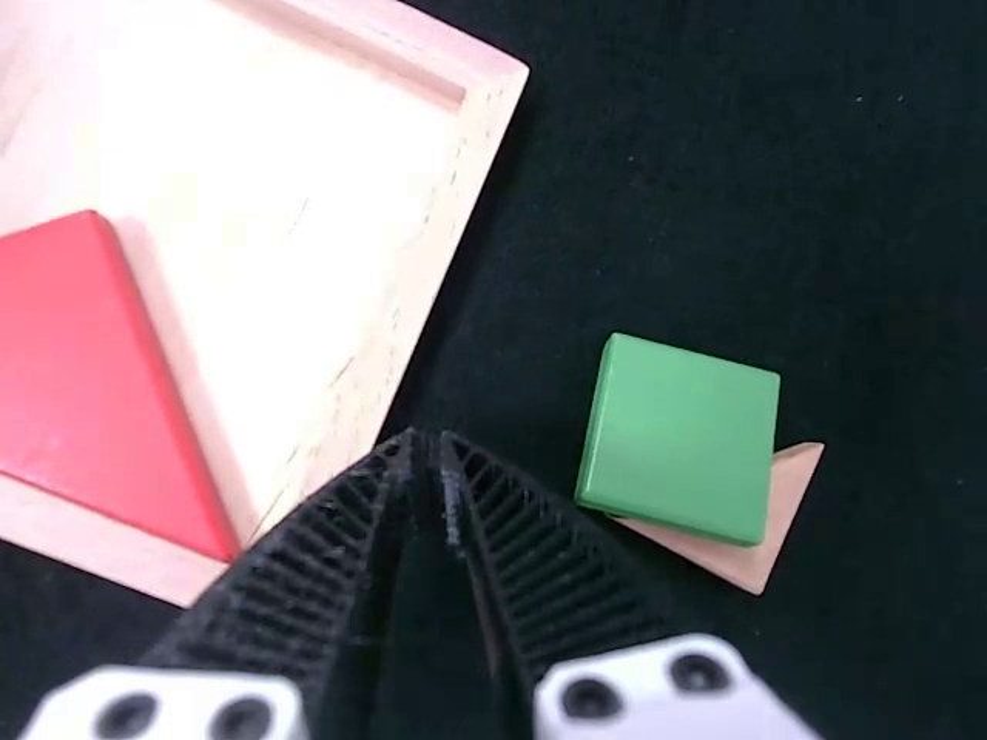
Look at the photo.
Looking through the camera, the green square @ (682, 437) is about 13.4 cm away.
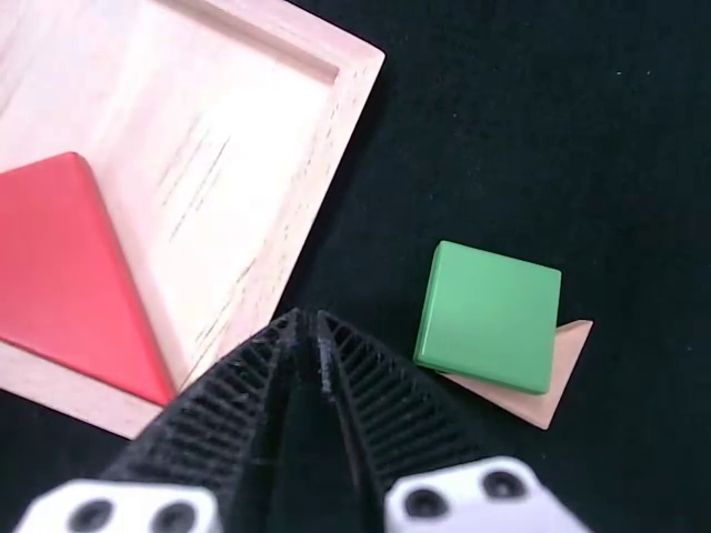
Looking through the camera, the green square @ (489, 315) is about 13.5 cm away.
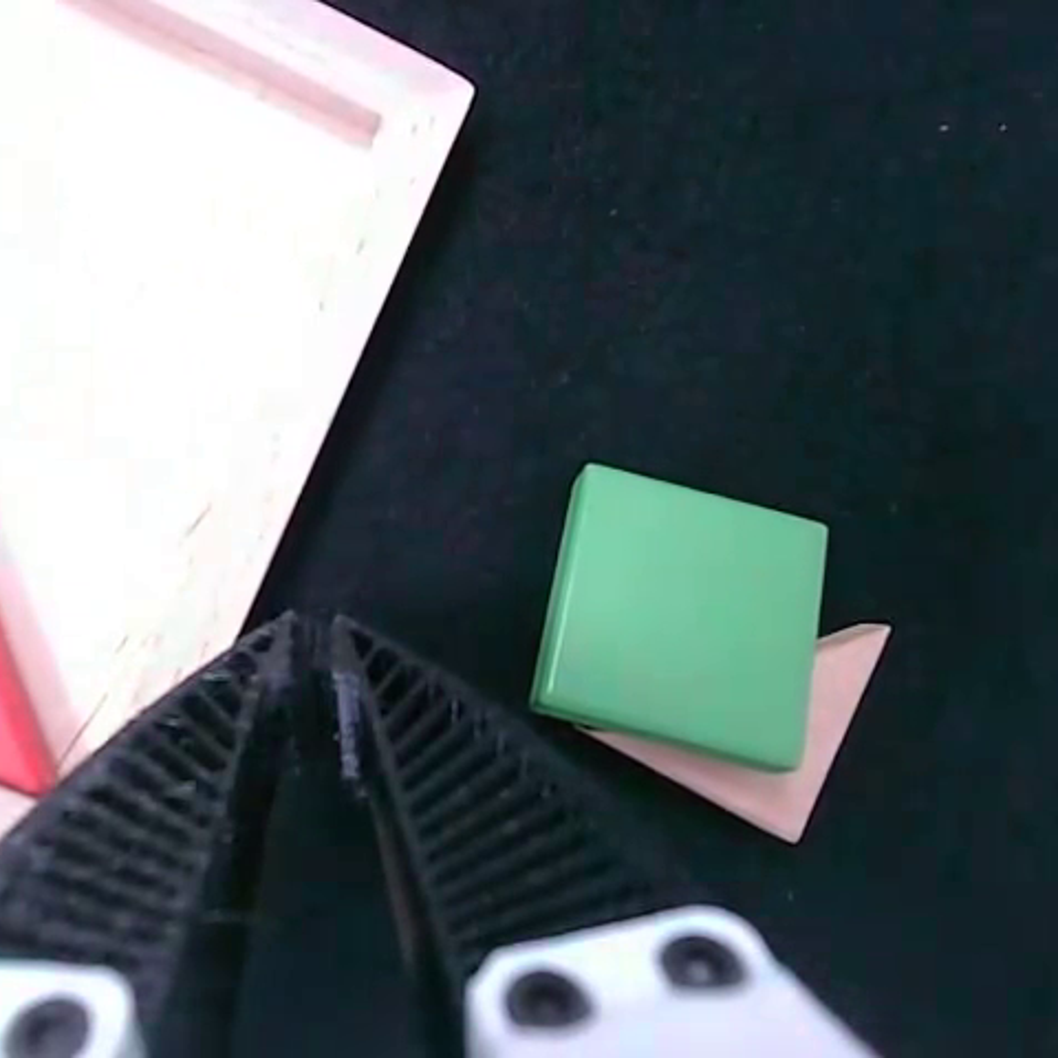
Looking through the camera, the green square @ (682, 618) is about 13.3 cm away.
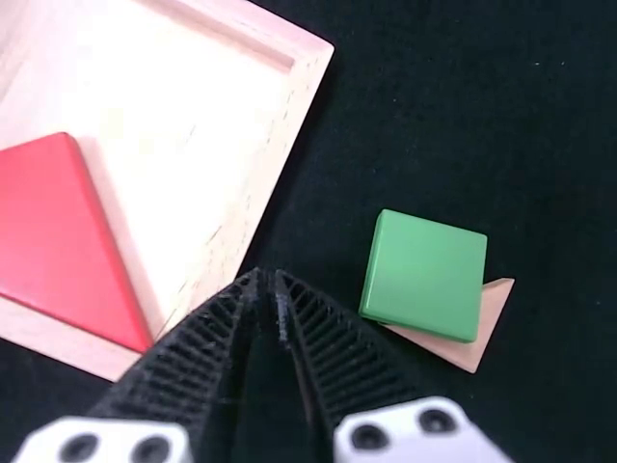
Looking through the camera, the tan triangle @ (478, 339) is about 14.3 cm away.
